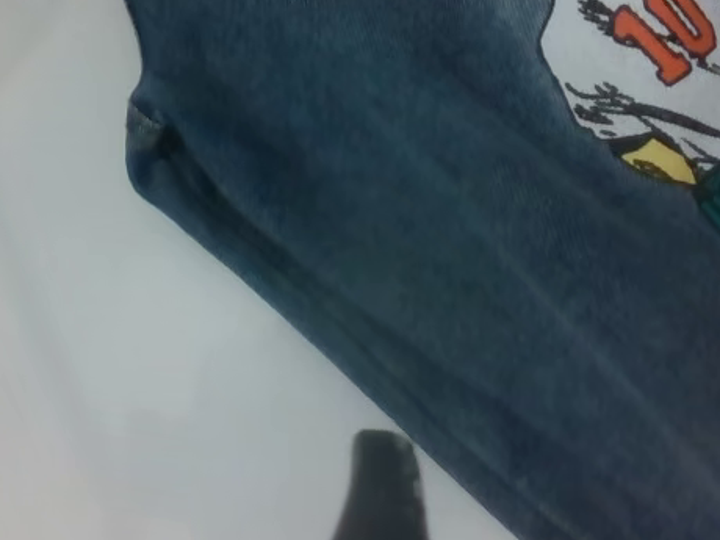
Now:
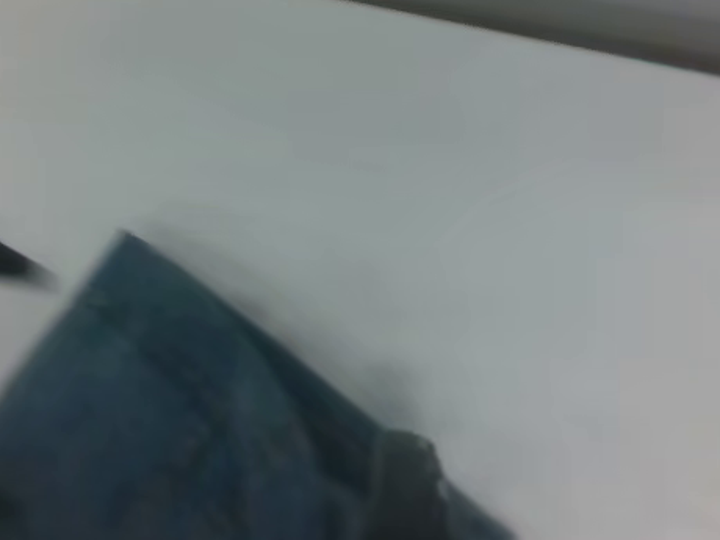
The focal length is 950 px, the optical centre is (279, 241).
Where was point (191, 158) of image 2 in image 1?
out of view
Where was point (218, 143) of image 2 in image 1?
out of view
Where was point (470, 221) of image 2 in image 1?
out of view
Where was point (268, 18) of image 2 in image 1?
out of view
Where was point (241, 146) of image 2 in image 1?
out of view
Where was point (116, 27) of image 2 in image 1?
out of view
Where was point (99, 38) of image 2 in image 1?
out of view
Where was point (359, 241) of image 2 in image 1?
out of view
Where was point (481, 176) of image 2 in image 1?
out of view
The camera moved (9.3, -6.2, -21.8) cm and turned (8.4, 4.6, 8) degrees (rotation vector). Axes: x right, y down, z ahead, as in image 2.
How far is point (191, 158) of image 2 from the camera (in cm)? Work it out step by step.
In image 1: out of view, so can't triangulate
Estimated depth ≈ 53.0 cm
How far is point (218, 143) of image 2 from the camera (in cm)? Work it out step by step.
In image 1: out of view, so can't triangulate
Estimated depth ≈ 52.8 cm
